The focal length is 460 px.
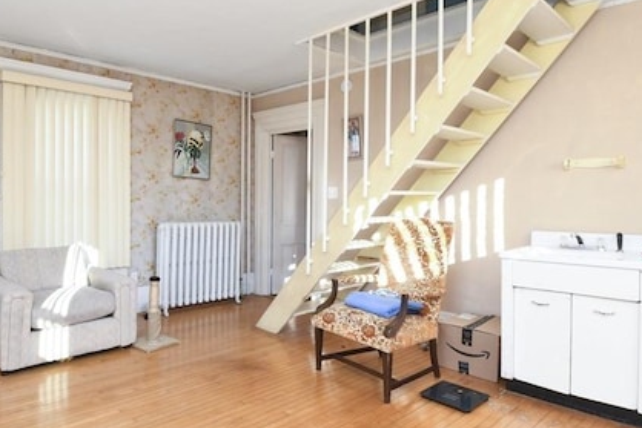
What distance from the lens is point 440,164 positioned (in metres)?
3.55

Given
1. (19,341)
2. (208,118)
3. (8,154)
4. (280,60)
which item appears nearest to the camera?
(19,341)

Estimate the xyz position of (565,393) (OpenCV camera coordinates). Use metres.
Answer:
(1.35, 1.00, 2.81)

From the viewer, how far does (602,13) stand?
3222mm

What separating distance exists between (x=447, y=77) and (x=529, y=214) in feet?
4.16

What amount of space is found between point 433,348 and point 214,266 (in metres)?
2.68

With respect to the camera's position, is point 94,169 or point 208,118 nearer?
point 94,169

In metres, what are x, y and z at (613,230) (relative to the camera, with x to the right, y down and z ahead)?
(1.85, 0.10, 3.22)

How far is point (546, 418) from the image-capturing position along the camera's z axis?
2709 millimetres

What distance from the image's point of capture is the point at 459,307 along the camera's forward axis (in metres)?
3.87

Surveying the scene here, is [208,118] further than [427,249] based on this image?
Yes

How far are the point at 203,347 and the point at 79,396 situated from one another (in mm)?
1107

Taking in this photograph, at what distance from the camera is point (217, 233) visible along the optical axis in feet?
16.5

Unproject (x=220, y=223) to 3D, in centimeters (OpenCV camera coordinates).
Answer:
(-113, 10, 506)

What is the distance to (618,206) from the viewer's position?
126 inches

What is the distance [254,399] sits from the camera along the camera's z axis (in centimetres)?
275

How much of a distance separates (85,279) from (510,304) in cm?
325

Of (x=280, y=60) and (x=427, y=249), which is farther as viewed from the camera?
(x=280, y=60)

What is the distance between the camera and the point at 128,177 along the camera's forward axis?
4.39 metres

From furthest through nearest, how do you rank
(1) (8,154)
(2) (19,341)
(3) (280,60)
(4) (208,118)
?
(4) (208,118) > (3) (280,60) > (1) (8,154) > (2) (19,341)

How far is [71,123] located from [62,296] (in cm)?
165

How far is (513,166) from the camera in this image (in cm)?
360

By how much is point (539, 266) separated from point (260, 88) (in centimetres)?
362
